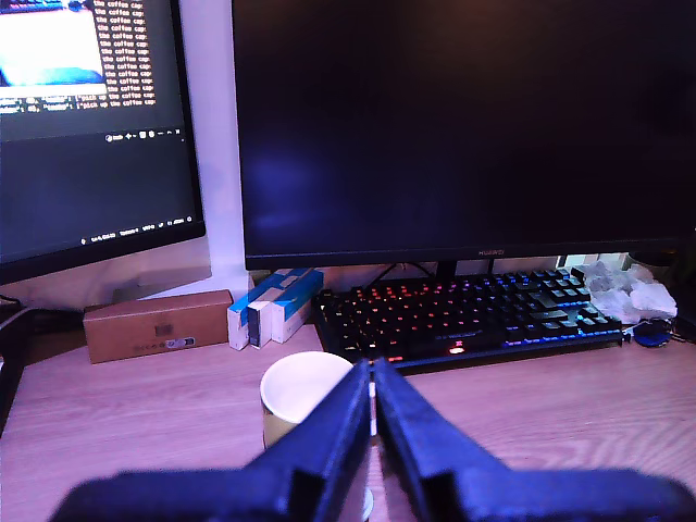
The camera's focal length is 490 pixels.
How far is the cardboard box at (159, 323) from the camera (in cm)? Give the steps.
True size ≈ 5.8 cm
Edge pixels: (155, 299), (164, 352)
Apparent size = √((164 - 155)² + (352 - 299)²) = 54 px
Depth = focal length · true size / apparent size = 490 · 5.8 / 54 = 52.6 cm
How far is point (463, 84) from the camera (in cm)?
46.2
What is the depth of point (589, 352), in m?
0.608
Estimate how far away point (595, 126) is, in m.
0.513
